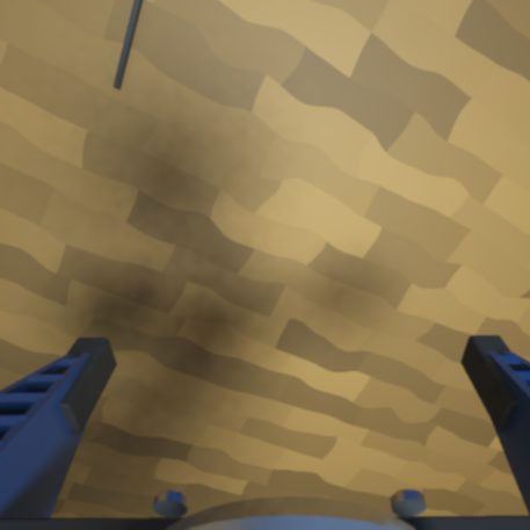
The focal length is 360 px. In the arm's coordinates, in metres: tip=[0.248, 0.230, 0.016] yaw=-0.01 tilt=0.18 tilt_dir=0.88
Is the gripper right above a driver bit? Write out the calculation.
Driver bit: at (128, 40)
Going straight down, the gripper lands at: (265, 229)
Gap right in the picture ≈ -0.059 m
Gap up in the picture ≈ 0.092 m
Picture right, in the arm's axes = (cos(yaw), sin(yaw)) = (cos(-0.01), sin(-0.01)) = (1.000, -0.010)
Picture up, in the arm's axes = (-sin(yaw), cos(yaw)) = (0.010, 1.000)
Move = gap right × picture right + gap up × picture up = -0.059 × (1.000, -0.010) + 0.092 × (0.010, 1.000) = (-0.058, 0.093) m
Target = tip + move = (0.248, 0.230) + (-0.058, 0.093) = (0.190, 0.323) m
Length of the move = √((-0.058)² + 0.093²) = 0.110 m
Lined up (within 0.02 m)? 0.110 ≥ 0.02, so no
